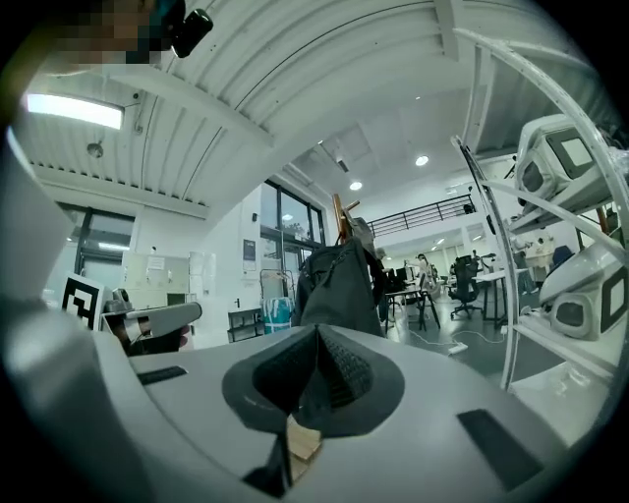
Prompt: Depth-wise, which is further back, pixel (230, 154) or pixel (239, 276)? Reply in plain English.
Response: Pixel (239, 276) is the more distant one.

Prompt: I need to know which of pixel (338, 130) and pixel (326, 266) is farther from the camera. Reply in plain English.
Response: Farther: pixel (338, 130)

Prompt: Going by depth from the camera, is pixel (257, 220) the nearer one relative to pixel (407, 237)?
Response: Yes.

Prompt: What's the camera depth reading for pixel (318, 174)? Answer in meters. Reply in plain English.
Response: I'd estimate 5.28 metres.

